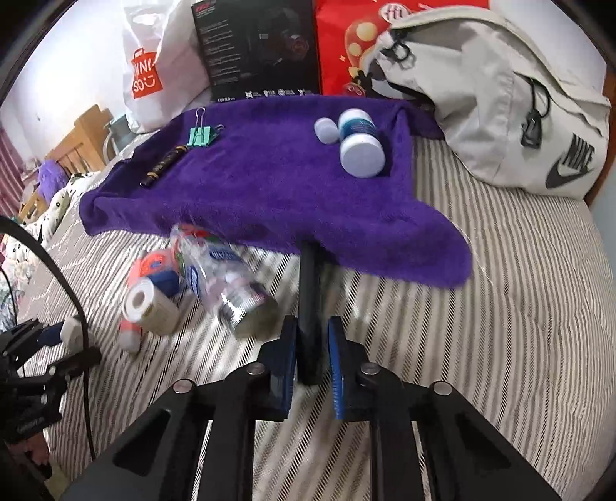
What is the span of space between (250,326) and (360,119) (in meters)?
0.192

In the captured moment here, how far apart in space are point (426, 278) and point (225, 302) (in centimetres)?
11.5

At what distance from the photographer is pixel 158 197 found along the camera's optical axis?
213mm

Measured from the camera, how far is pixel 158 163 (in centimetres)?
23.7

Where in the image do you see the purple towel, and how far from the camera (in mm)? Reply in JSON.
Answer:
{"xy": [277, 193], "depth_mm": 189}

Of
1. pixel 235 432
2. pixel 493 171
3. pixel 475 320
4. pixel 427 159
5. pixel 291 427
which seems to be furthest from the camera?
pixel 427 159

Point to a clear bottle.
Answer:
[223, 278]

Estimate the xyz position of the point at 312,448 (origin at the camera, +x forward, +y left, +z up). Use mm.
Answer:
(93, 0, -94)

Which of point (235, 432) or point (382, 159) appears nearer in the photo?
point (235, 432)

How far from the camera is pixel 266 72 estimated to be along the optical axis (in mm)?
284

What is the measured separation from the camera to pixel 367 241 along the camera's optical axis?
0.120 metres

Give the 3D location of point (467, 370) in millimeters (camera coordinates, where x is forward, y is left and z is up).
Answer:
(105, -89, -62)

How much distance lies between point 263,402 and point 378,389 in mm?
38

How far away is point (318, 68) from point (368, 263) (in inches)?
12.37

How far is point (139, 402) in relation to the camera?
105mm

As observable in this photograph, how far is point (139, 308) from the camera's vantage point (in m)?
0.113

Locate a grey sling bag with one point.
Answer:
(501,100)

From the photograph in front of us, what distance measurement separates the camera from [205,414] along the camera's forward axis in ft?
0.208

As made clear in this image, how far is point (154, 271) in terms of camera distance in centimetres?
13.9

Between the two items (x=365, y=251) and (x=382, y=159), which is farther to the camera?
(x=382, y=159)
